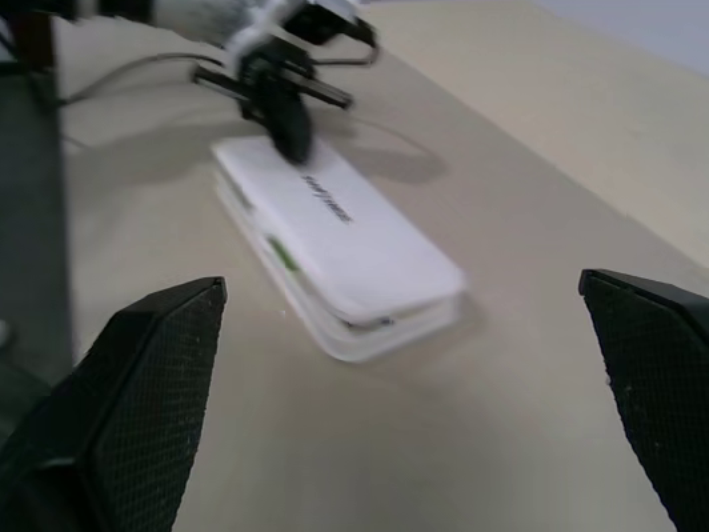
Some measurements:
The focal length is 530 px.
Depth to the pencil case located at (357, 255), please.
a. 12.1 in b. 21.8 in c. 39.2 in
a.
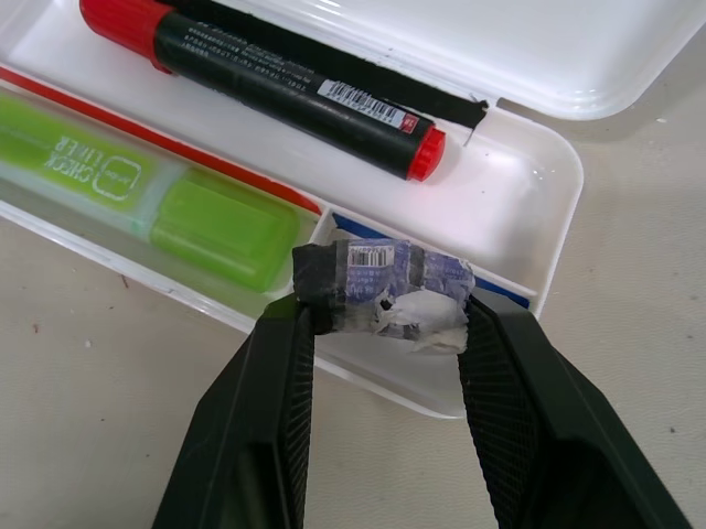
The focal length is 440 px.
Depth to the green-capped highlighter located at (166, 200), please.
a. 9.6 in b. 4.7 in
b.
